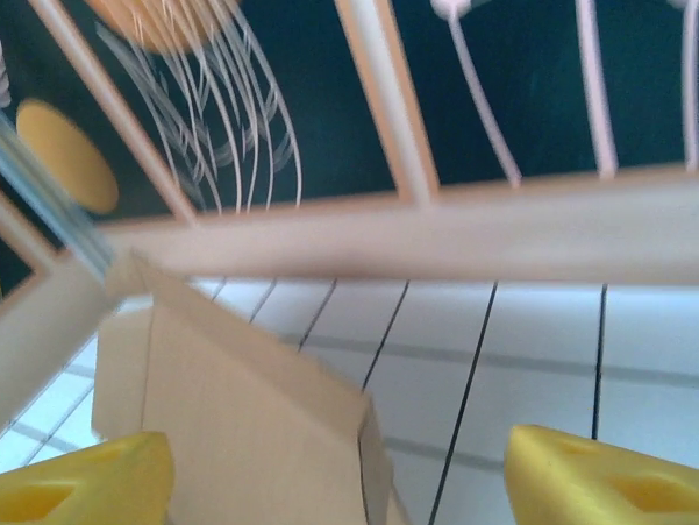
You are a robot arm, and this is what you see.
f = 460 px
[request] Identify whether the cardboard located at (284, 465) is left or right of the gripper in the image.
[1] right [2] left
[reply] [2]
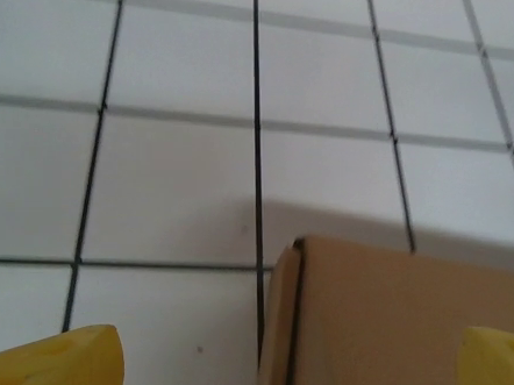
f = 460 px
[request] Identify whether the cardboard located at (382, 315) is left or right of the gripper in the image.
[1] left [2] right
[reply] [2]
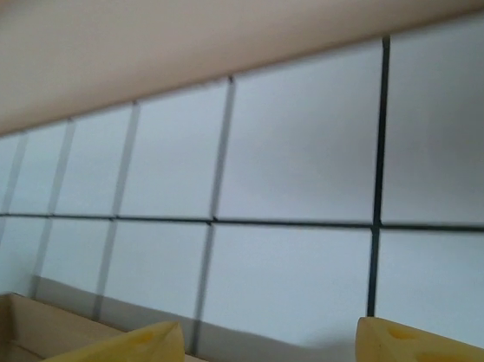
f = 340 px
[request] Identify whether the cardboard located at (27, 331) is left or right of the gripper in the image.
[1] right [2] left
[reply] [2]
